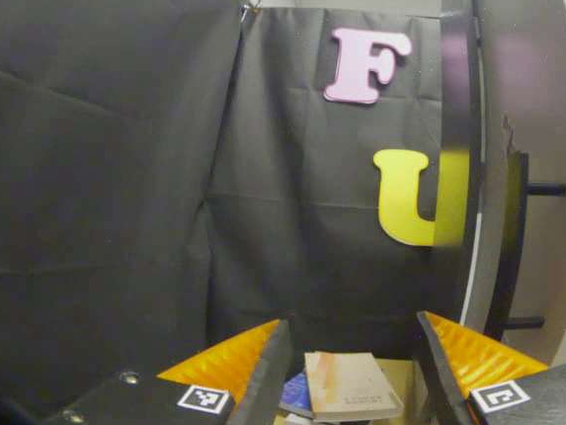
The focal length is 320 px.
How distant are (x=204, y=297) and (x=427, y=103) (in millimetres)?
1034

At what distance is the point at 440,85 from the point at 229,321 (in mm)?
1162

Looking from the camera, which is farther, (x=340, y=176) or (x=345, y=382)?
(x=340, y=176)

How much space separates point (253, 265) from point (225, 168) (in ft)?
1.188

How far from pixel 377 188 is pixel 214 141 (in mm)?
550

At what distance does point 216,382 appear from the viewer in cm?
9.8

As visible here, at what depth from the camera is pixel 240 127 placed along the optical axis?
1007 millimetres

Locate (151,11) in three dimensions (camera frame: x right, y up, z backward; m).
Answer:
(-0.384, 0.565, -0.622)

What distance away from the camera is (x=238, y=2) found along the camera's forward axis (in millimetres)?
940

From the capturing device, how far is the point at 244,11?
39.02 inches

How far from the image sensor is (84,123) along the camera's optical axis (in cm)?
56.7

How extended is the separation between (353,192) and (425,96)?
1.461 feet

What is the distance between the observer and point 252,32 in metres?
1.003

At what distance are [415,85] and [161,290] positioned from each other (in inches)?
42.49

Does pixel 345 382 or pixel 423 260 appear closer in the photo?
pixel 345 382

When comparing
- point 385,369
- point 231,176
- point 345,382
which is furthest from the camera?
point 231,176

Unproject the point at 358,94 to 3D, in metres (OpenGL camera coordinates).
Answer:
(0.242, 0.441, -0.951)

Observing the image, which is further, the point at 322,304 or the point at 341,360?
the point at 322,304

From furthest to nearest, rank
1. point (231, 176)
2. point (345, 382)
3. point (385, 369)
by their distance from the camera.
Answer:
point (231, 176), point (385, 369), point (345, 382)

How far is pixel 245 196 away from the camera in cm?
100.4

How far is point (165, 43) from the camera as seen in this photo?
0.708m

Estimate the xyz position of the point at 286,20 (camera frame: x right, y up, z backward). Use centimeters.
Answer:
(-1.7, 81.4, -99.0)

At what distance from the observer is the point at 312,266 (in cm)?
97.1
